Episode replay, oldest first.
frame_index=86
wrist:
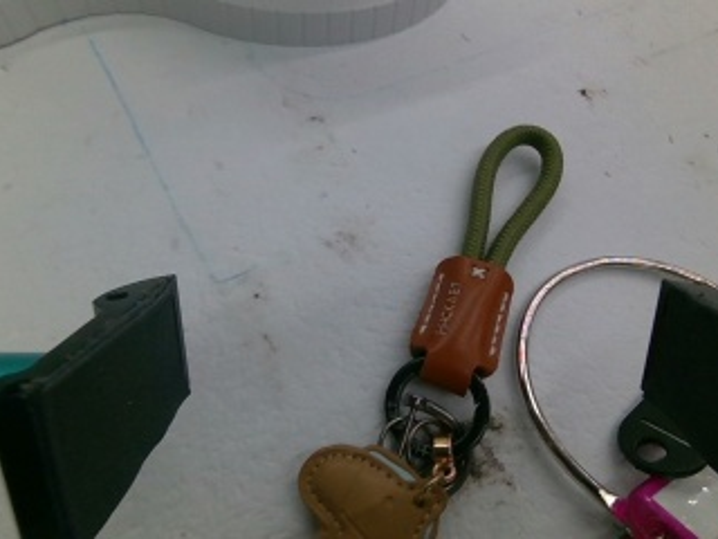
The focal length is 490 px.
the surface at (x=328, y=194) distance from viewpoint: 16.8 cm
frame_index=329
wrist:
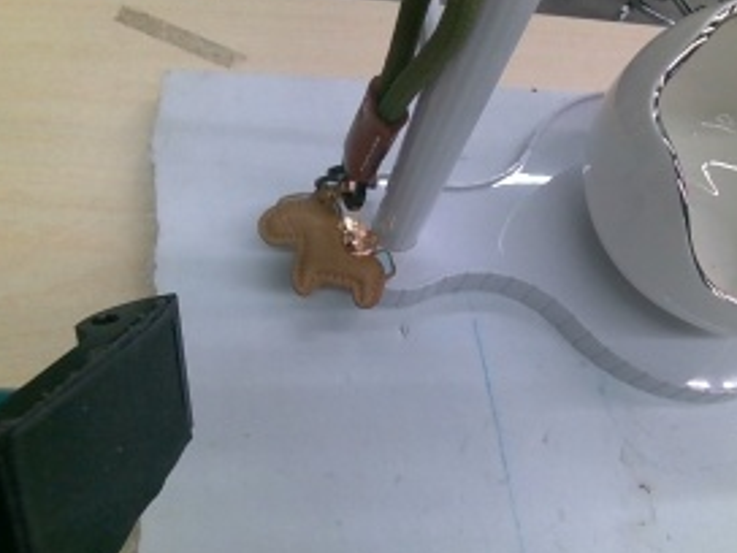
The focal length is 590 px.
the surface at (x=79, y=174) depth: 27.4 cm
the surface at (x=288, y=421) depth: 22.5 cm
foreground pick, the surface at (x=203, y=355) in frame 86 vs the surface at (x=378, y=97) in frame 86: The surface at (x=203, y=355) in frame 86
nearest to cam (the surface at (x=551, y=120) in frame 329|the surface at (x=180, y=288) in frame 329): The surface at (x=180, y=288) in frame 329
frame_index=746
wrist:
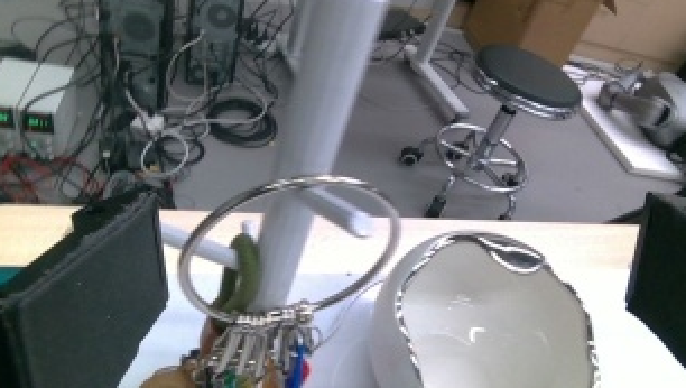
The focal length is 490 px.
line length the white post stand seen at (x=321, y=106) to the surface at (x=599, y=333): 39.3 cm
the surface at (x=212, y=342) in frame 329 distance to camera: 23.3 cm
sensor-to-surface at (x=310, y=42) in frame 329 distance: 33.2 cm
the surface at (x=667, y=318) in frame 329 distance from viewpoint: 25.9 cm
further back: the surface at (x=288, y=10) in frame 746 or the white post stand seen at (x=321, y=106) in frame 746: The surface at (x=288, y=10) in frame 746
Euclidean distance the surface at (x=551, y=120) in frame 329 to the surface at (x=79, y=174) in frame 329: 22.7 cm
